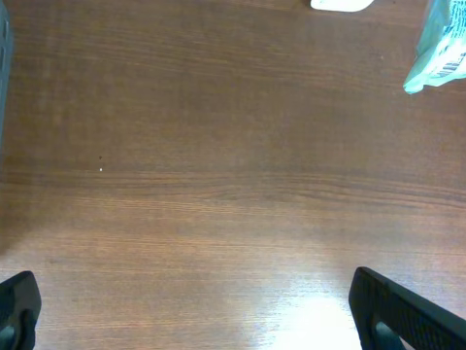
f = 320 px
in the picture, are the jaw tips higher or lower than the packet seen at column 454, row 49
lower
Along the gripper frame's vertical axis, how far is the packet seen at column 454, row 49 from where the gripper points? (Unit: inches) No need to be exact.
up: 2 in
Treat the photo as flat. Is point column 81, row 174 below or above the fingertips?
above
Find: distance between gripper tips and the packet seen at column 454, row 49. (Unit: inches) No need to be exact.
11 in
